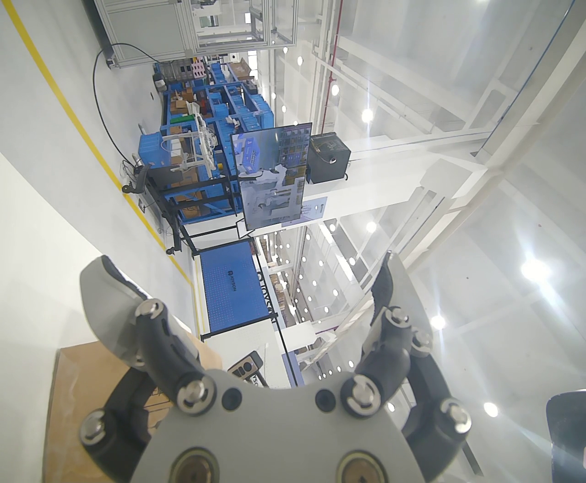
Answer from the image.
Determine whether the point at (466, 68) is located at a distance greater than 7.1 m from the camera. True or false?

False

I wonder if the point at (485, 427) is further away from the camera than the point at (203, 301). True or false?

True

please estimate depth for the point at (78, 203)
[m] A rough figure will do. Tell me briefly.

The point at (78, 203) is at a depth of 1.3 m.

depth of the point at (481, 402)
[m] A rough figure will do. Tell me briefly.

In this image, the depth of the point at (481, 402) is roughly 4.1 m.

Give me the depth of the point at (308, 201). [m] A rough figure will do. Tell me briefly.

Relative to the camera, the point at (308, 201) sits at a depth of 3.5 m.

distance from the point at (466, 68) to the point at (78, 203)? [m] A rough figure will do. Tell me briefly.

Straight-line distance, the point at (466, 68) to the point at (78, 203): 5.6 m.

